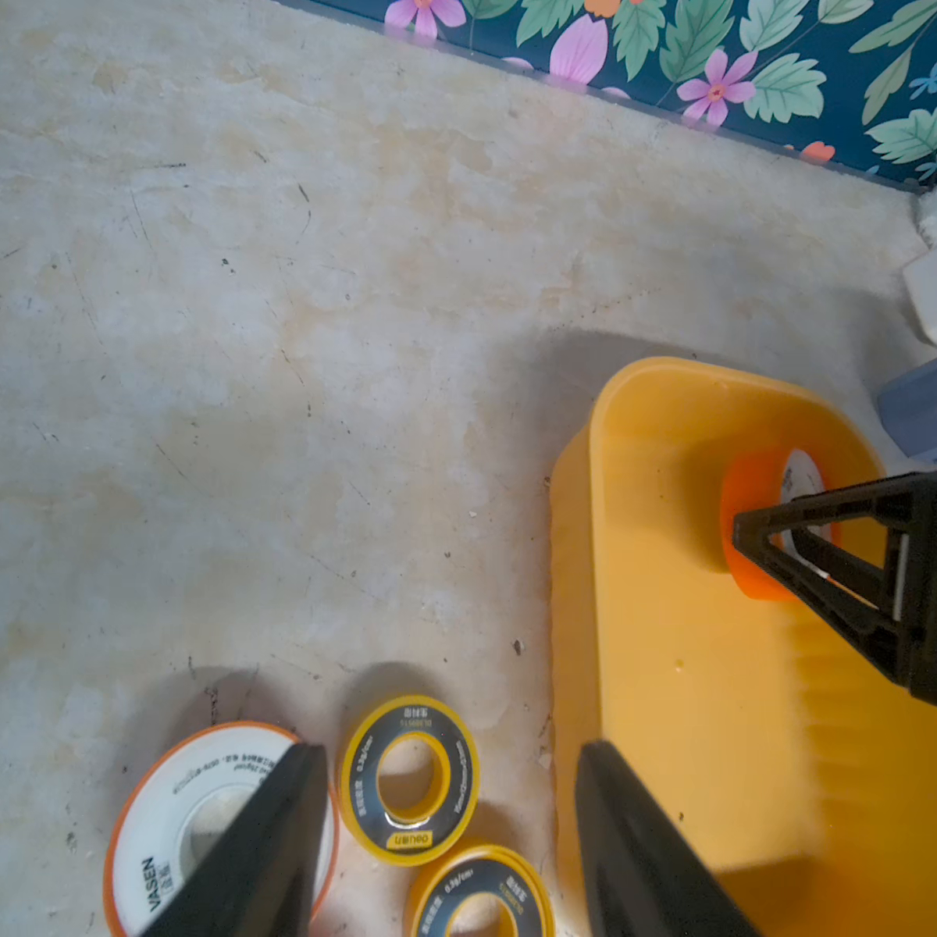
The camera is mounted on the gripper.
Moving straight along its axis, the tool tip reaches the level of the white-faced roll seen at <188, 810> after five centimetres.
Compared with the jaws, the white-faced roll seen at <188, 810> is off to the left.
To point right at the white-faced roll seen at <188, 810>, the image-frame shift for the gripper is down.
